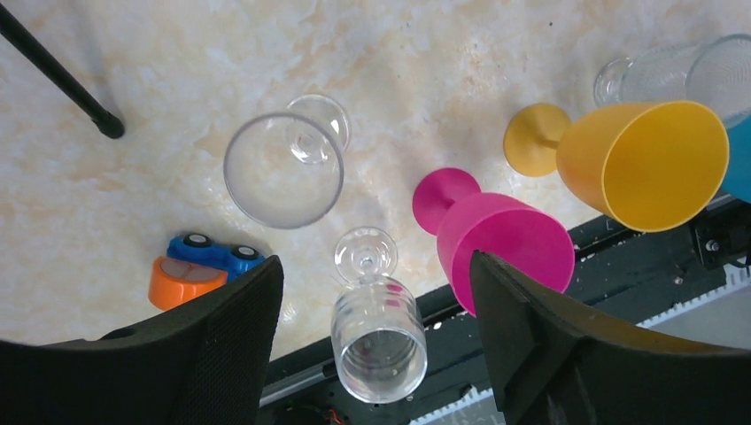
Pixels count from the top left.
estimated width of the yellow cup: 77 mm
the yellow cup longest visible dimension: 179 mm
